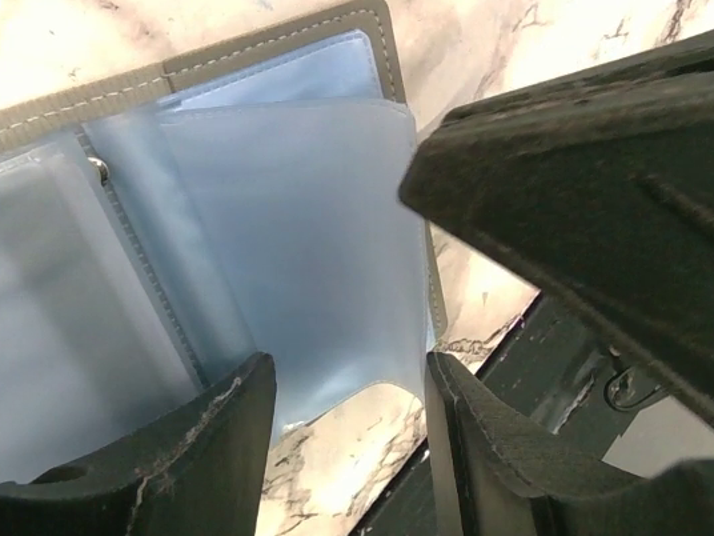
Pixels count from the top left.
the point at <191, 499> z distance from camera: 80 mm
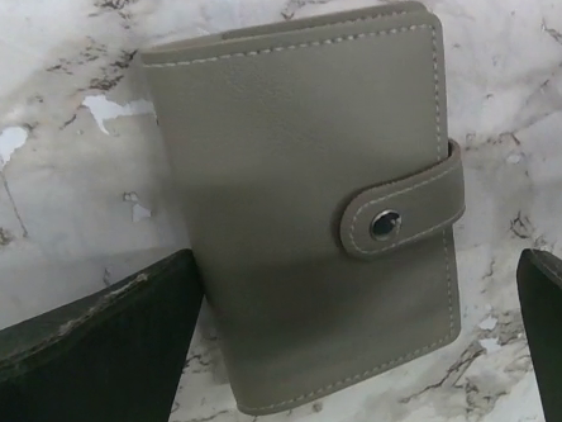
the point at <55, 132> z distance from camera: 140 mm
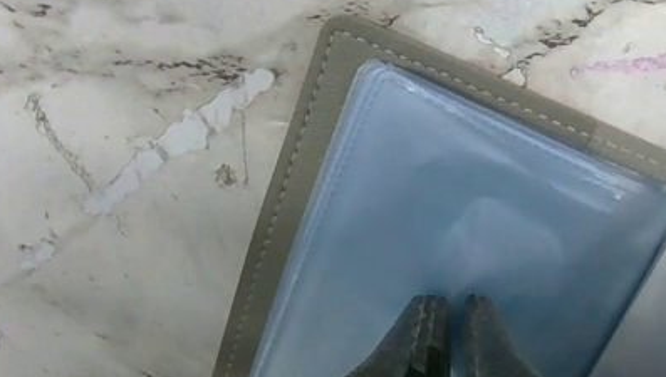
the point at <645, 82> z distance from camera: 134 mm
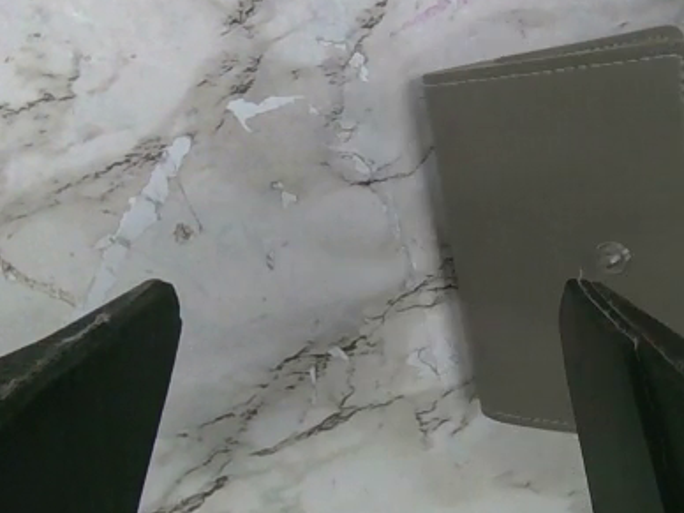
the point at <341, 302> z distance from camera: 230 mm
